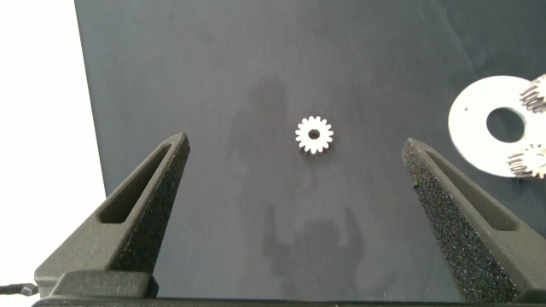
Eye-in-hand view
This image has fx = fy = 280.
The width across the smaller gear at (x=313, y=132) works out to 4.7 centimetres.
Along the camera's viewing axis, the smaller gear at (x=313, y=132) is 38.8 centimetres out.
Judging by eye, the larger gear at (x=533, y=95) is 36.1 centimetres from the camera.
